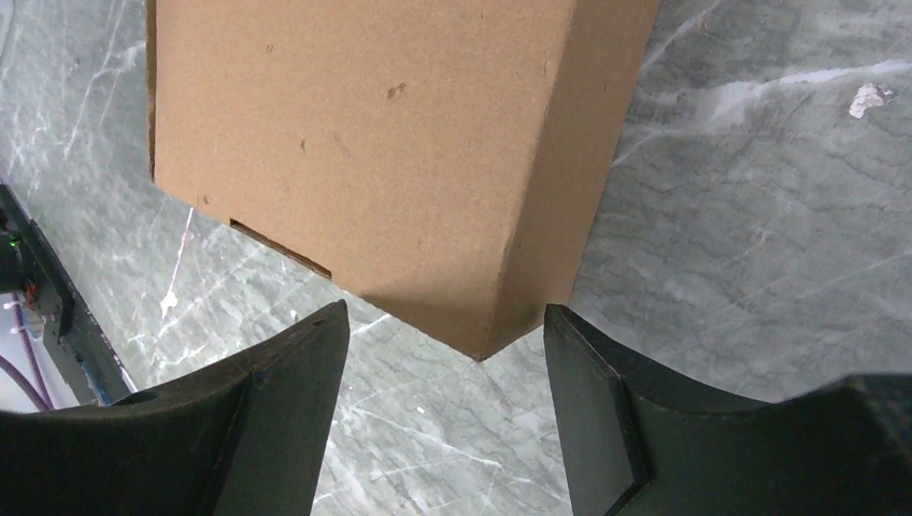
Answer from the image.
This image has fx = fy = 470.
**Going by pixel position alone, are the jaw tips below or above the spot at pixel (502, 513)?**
above

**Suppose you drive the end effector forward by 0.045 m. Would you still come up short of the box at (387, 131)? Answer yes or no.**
no

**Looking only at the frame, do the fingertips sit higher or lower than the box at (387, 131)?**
lower

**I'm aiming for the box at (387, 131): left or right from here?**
left

